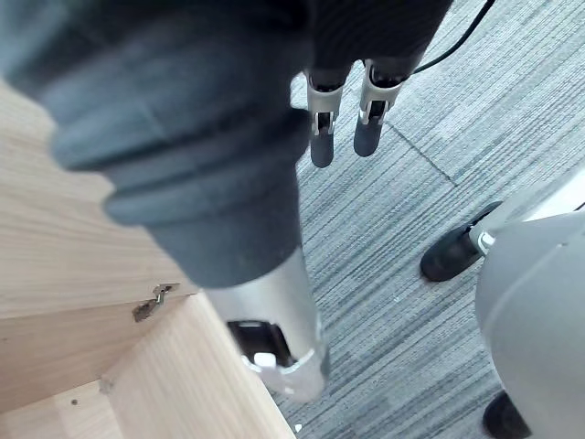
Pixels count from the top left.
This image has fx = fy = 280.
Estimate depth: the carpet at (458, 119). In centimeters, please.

53.3cm.

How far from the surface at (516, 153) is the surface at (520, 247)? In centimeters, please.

46.2cm.

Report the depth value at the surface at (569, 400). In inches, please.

4.0in.

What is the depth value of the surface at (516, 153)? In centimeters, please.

49.4cm.

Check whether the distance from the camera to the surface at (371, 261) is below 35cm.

No.

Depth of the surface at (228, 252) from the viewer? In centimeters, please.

6.6cm.

